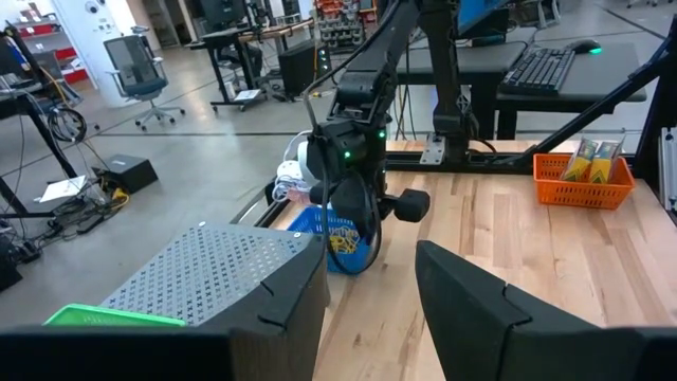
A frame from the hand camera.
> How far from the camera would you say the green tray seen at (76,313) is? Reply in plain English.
The green tray appears at a camera distance of 13.2 inches.
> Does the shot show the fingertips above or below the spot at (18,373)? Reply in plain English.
The fingertips appear above the spot at (18,373) in the shot.
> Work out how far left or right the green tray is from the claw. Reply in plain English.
For the fingers to line up with the green tray, the hand should shift 10.7 inches to the left.
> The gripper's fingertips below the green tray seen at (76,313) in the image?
No.
